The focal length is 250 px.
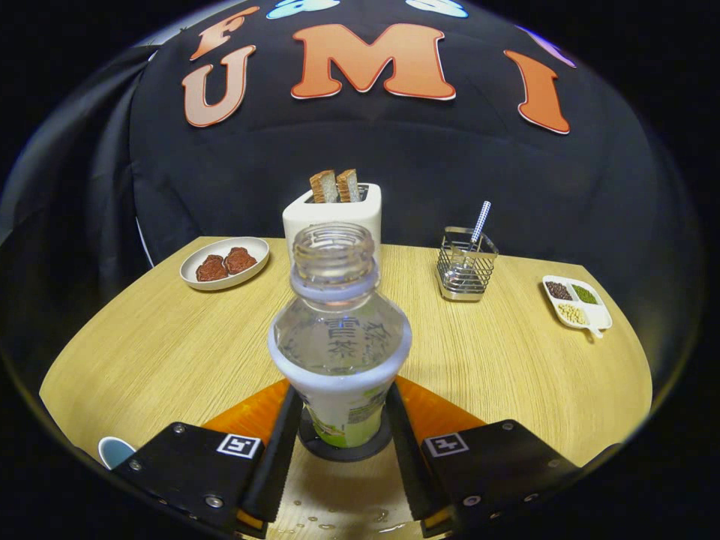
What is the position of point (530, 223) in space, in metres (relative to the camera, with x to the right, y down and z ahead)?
(0.394, -0.126, 0.459)

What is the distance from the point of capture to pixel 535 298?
362 millimetres

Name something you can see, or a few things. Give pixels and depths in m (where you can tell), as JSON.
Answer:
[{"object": "white toaster", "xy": [331, 215], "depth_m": 0.263}, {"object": "clear plastic bottle", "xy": [339, 330]}, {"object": "light blue cup", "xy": [115, 451]}, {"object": "white plate", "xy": [225, 262], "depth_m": 0.448}, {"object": "dark round coaster", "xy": [338, 453], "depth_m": 0.143}, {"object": "wire basket", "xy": [466, 266]}]

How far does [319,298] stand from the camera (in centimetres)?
7.8

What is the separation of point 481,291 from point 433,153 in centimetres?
32.4

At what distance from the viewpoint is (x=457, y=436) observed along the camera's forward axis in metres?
0.064

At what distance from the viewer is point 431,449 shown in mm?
59

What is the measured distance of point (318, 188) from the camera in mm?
319

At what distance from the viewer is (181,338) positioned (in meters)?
0.274

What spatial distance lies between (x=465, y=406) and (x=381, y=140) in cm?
53.0

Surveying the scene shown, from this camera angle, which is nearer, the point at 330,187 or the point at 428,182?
the point at 330,187

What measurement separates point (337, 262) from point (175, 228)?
0.980m

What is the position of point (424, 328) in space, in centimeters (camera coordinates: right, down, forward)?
(8.7, 8.9, 31.2)

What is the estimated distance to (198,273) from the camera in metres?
0.413

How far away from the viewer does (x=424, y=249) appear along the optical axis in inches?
21.39

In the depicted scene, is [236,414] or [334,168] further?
[334,168]

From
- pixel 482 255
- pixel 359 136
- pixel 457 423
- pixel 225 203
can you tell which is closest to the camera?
pixel 457 423

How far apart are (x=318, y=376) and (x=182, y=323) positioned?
34.8 centimetres
